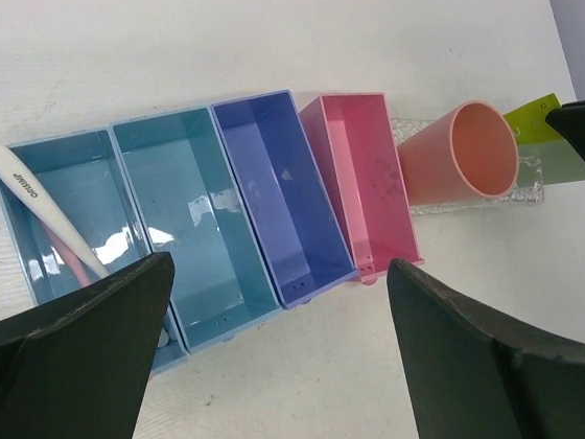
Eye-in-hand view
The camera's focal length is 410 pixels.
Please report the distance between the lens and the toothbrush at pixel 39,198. 25.8 cm
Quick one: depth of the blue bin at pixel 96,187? 32.9 cm
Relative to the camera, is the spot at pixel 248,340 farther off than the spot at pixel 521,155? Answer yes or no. No
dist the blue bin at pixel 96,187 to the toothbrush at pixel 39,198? 7.3 cm
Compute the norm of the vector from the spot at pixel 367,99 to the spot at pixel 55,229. 28.6 cm
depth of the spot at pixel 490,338 7.6 cm
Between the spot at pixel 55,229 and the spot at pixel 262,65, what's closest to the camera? The spot at pixel 55,229
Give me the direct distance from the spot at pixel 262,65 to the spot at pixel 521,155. 30.5 cm
